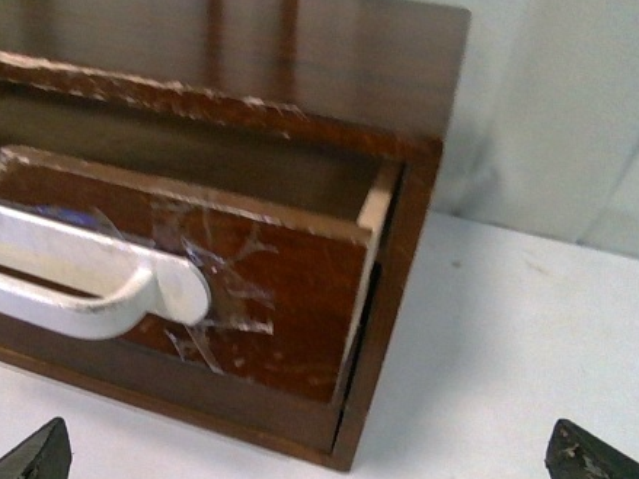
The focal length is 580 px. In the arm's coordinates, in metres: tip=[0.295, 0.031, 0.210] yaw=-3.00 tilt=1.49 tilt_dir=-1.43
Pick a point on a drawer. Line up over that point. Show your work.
Drawer: pixel (280, 275)
Going straight down, the gripper lands: below the picture
Offset right in the picture ≈ 0.004 m
Offset up in the picture ≈ 0.103 m
Picture right, in the arm's axes = (cos(yaw), sin(yaw)) = (cos(-3.00), sin(-3.00)) = (-0.990, -0.141)
Picture up, in the arm's axes = (-sin(yaw), cos(yaw)) = (0.141, -0.990)
Move = offset right × picture right + offset up × picture up = 0.004 × (-0.990, -0.141) + 0.103 × (0.141, -0.990) = (0.011, -0.103) m
New position = tip + move = (0.295, 0.031) + (0.011, -0.103) = (0.306, -0.072) m
Length of the move = √(0.011² + (-0.103)²) = 0.104 m
Lined up before moving (within 0.02 m)? 0.104 ≥ 0.02, so no
